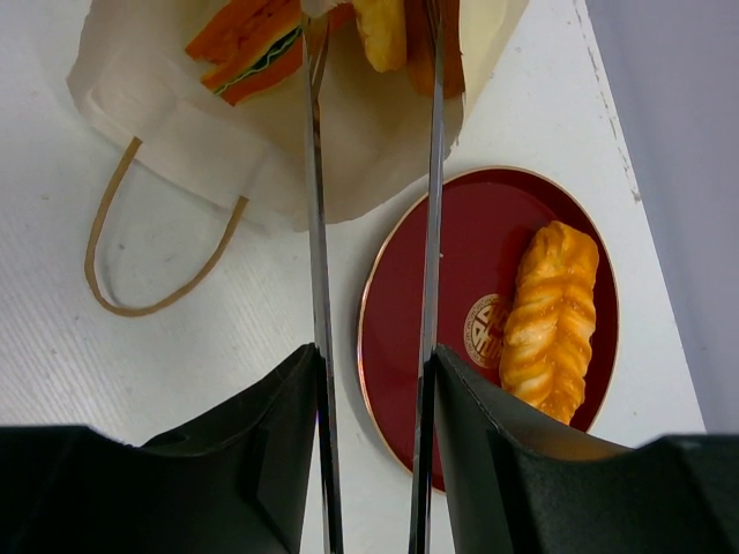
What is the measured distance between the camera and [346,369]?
366mm

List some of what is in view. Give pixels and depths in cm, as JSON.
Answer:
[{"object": "red plate", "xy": [468, 248], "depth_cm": 41.3}, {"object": "long orange roll", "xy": [553, 317], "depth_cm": 41.8}]

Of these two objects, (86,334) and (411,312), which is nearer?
(86,334)

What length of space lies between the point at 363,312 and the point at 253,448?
10.79 inches

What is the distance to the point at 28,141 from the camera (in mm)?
268

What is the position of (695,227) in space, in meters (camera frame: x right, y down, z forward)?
(0.359, -0.064, 0.508)

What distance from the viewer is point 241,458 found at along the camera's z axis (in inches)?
2.57

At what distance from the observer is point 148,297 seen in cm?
30.0

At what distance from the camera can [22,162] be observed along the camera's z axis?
268 mm

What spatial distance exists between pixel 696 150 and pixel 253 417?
0.551 meters

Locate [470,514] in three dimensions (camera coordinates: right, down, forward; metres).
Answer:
(0.018, 0.045, 0.089)

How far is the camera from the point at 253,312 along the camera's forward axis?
13.05 inches

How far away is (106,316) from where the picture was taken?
0.951ft

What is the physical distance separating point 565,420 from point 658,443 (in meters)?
0.434

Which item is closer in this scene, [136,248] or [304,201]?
[136,248]

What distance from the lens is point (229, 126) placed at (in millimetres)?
318

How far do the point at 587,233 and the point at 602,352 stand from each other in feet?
0.415

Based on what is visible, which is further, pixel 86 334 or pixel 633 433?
pixel 633 433
